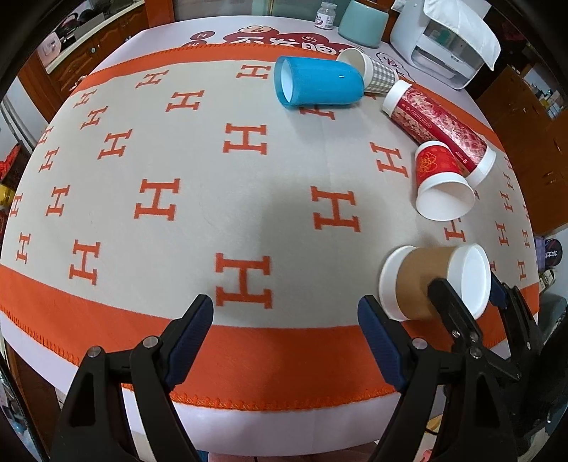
<question>what is distance of the spot at (276, 324) to the camera
A. 17.3 centimetres
B. 11.9 centimetres
C. 25.1 centimetres</question>
<answer>A.</answer>
<question>distance from camera to the spot at (266, 219)?
A. 32.9 centimetres
B. 19.7 centimetres</question>
<answer>B.</answer>
<question>Determine the distance from the spot at (430, 150) to the spot at (266, 219).
A. 20.9 centimetres
B. 10.4 centimetres</question>
<answer>A.</answer>
<question>Measure the straight-line distance from the spot at (329, 259) to the spot at (276, 324).
A. 10.4 centimetres
B. 7.3 centimetres
C. 3.6 centimetres
D. 5.1 centimetres</question>
<answer>B.</answer>
<question>Which lies at the greater depth: the spot at (430, 150) or the spot at (220, 377)?
A. the spot at (430, 150)
B. the spot at (220, 377)</question>
<answer>A.</answer>
<question>What's the depth of the spot at (348, 286) in this frame?
A. 18.9 centimetres
B. 26.6 centimetres</question>
<answer>A.</answer>
